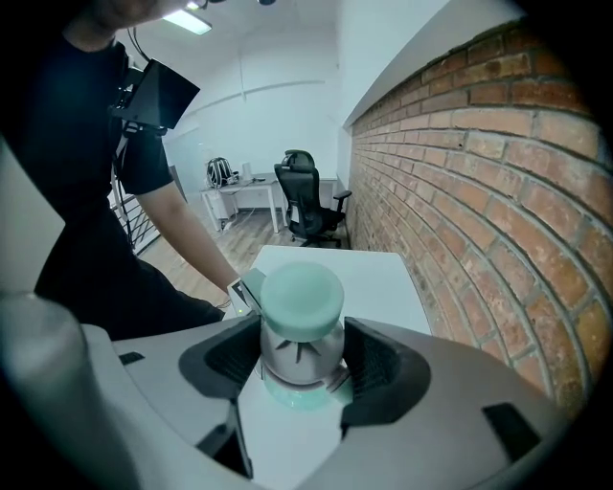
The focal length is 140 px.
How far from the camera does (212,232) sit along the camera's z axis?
7.209ft

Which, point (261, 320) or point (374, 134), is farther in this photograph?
point (374, 134)

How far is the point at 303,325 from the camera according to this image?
0.177ft

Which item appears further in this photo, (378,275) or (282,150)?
(282,150)

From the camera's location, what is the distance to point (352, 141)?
160.1cm

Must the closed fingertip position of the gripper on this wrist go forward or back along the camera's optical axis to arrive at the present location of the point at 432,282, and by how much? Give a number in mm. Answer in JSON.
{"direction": "forward", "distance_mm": 228}

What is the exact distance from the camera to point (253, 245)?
1859 mm

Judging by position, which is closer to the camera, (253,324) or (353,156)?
(253,324)

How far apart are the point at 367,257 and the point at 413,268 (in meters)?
0.18

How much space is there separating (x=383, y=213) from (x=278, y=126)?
2.10 meters

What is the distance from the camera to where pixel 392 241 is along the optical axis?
0.63 meters

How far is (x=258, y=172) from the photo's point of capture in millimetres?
2228

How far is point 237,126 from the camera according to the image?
1.79 m

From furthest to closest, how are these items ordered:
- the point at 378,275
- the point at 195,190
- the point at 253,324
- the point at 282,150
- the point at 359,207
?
the point at 195,190, the point at 282,150, the point at 359,207, the point at 378,275, the point at 253,324

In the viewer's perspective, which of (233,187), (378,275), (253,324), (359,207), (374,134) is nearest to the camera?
(253,324)

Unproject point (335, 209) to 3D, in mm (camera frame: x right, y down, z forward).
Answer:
(476, -587, 2038)

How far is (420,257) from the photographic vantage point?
1.326 ft

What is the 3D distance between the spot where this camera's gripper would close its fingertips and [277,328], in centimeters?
5.3

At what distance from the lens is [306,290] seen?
6.1cm

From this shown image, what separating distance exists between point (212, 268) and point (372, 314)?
43.0cm

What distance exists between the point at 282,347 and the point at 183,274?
2013mm

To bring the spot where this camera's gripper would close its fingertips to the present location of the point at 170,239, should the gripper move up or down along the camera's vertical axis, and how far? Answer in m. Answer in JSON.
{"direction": "up", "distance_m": 0.073}

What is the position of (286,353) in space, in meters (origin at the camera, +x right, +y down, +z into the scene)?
(-0.009, 0.060, 0.073)

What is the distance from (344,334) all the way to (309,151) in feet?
7.95

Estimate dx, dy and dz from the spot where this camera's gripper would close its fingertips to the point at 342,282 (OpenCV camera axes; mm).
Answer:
(139, 60, 361)

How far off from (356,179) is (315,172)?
76.5cm

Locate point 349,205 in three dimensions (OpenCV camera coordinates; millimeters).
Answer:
(640, -612, 1910)
